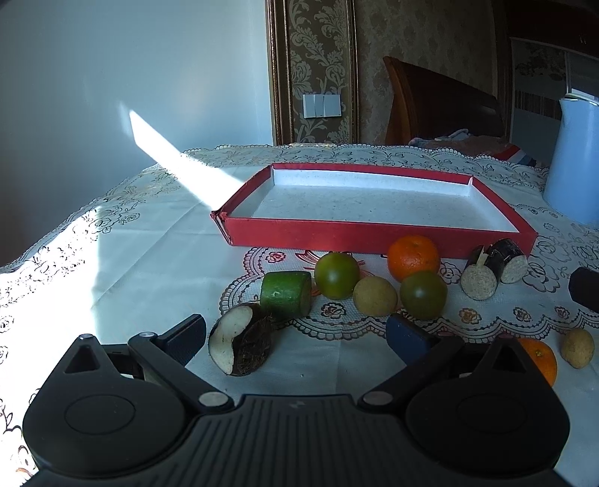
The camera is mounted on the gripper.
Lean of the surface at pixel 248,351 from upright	7 degrees
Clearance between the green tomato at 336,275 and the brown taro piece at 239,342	54 mm
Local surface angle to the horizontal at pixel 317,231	80 degrees
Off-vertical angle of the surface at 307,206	89 degrees
